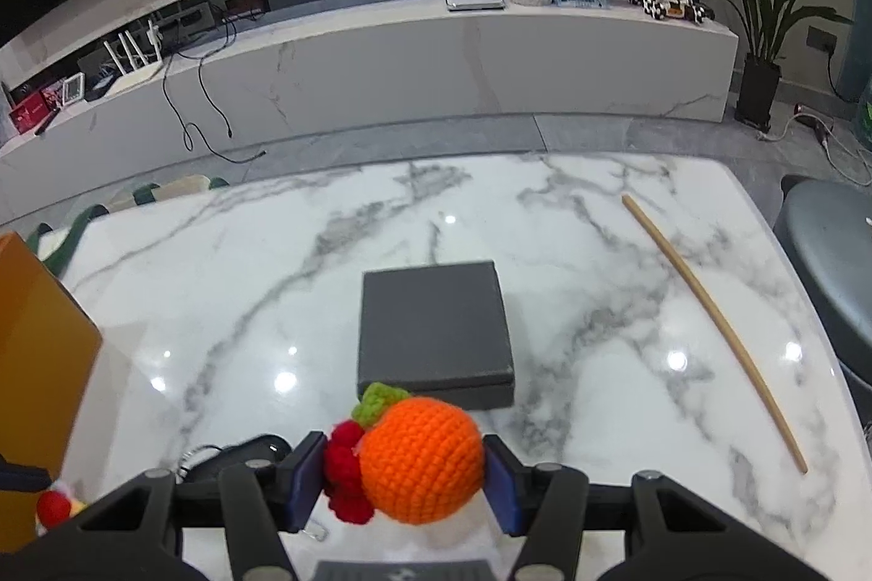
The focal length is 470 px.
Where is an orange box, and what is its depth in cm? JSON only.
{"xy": [18, 355], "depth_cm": 21.6}
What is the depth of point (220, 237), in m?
0.351
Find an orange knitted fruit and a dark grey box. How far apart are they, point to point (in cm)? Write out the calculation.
Orange knitted fruit: at (420, 458), depth ≈ 11.8 cm
Dark grey box: at (435, 330), depth ≈ 22.3 cm
Difference across the image ≈ 3.6 cm
Depth difference = 22.3 - 11.8 = 10.5 cm
Straight-line distance = sqrt(difference across the image^2 + depth difference^2) = sqrt(3.6^2 + 10.5^2) = 11.1 cm
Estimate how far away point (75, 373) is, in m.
0.270
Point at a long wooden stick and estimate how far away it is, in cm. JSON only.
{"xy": [630, 204], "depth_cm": 30.1}
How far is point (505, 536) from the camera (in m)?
0.192
